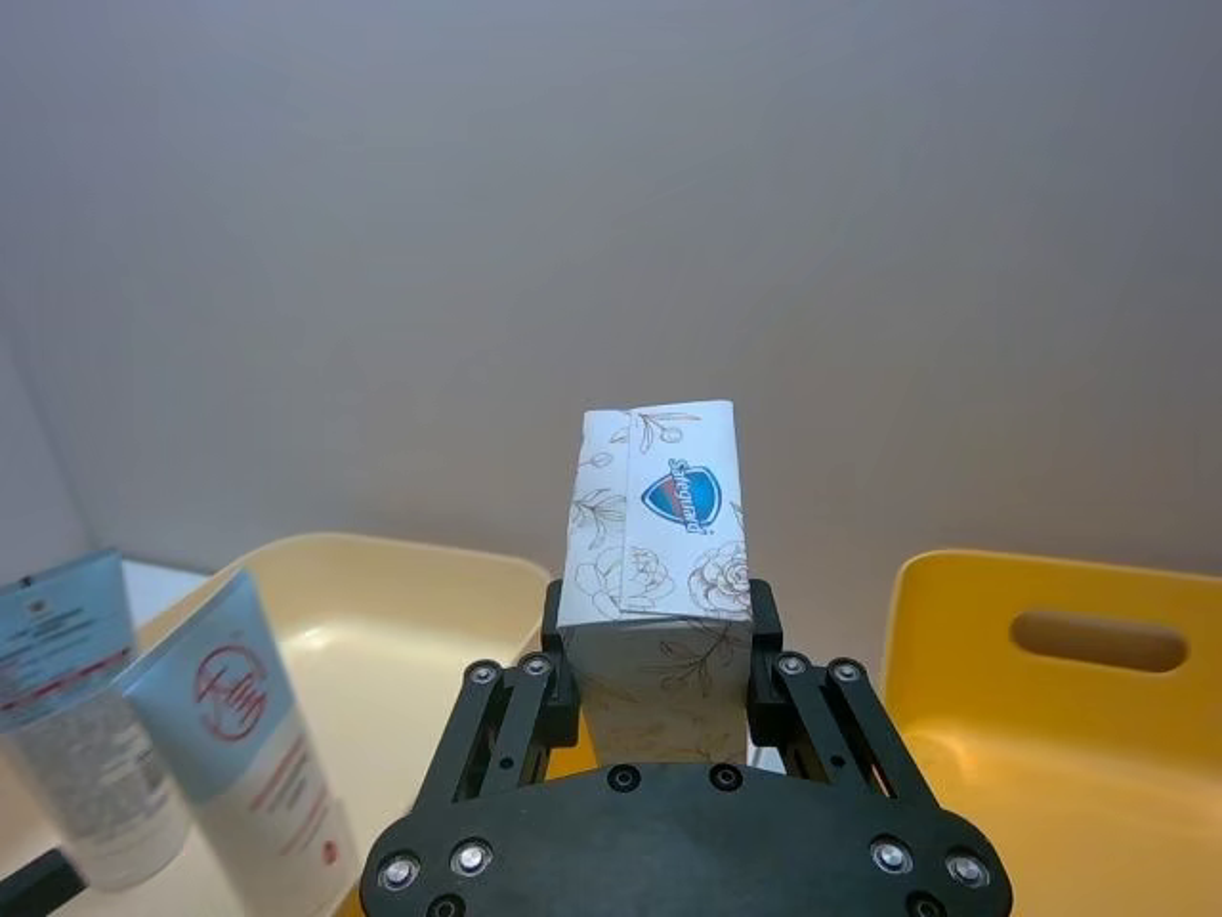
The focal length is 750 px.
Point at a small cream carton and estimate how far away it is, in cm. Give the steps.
Location: (655, 597)
Edges: (564, 581), (747, 581)
Apparent size = 747 - 564 = 183 px
Physical size ≈ 3.5 cm
Distance = focal length * physical size / apparent size = 750 * 3.5 / 183 = 14.3 cm
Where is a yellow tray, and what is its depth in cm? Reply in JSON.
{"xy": [1083, 765], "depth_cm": 40.4}
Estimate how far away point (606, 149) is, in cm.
39.4
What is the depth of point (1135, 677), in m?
0.39
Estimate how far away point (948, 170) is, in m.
0.34
